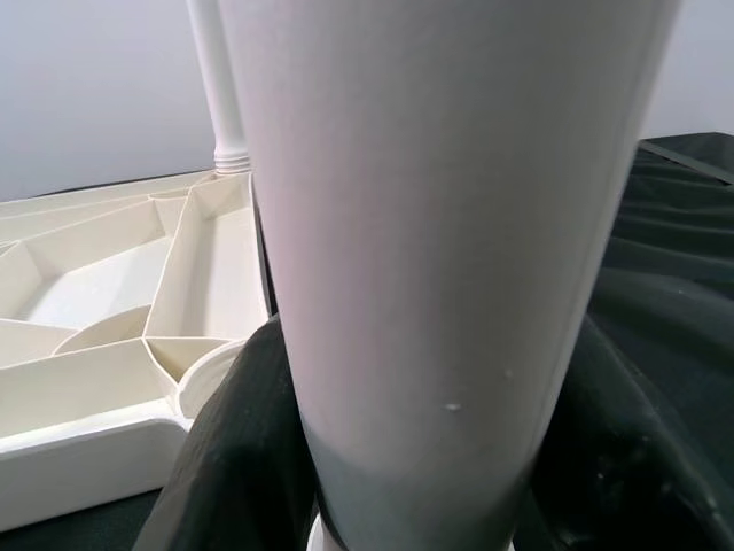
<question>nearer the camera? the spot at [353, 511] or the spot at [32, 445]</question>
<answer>spot at [353, 511]</answer>
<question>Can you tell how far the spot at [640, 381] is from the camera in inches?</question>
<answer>2.4</answer>
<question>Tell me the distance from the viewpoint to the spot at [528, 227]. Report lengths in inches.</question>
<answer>2.0</answer>
